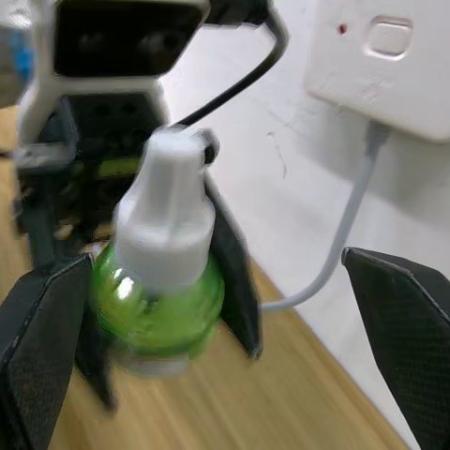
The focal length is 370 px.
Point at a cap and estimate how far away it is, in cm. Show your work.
Position in the image: (167, 208)
Edge pixels: (119, 203), (214, 217)
Span in pixels = sqrt((214 - 119)^2 + (217 - 203)^2) = 96 px
True span ≈ 2.5 cm
Distance = focal length * true span / span in pixels = 370 * 2.5 / 96 = 9.6 cm
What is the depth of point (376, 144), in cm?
20.6
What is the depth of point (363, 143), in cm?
21.5
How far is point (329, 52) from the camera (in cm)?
19.5
